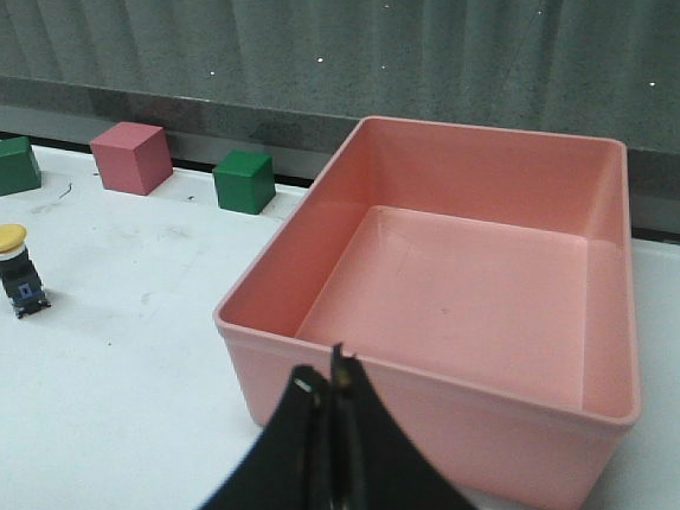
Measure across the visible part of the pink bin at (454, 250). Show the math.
Real span ~ 23.9 cm
Edges: (277, 234), (635, 341)
Span in pixels = sqrt((635 - 277)**2 + (341 - 234)**2) = 374 px
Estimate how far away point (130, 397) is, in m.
0.447
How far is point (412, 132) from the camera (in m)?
0.570
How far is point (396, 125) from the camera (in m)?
0.572
